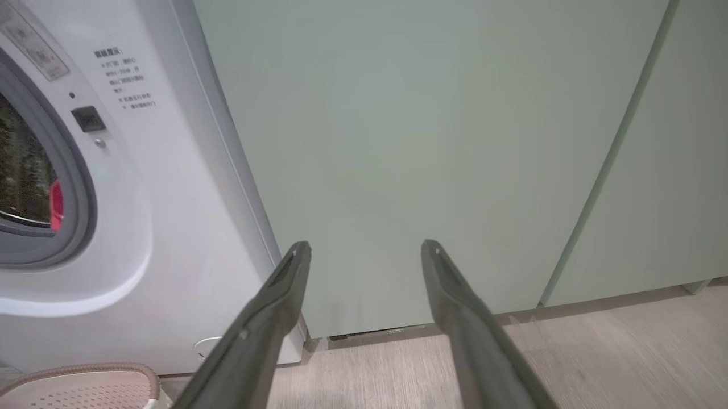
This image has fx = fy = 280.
the cabinet seen at (426, 141) or the spot at pixel (383, 37) nearer camera	The spot at pixel (383, 37).
viewer distance to the spot at pixel (343, 296)	446 mm.
less depth (the spot at pixel (641, 209) vs the spot at pixel (393, 176))	The spot at pixel (393, 176).
the spot at pixel (460, 150) depth estimate	313 mm.
lens-to-spot at pixel (339, 152) distance	299 mm.
measured depth of the spot at pixel (113, 220)	329 mm.
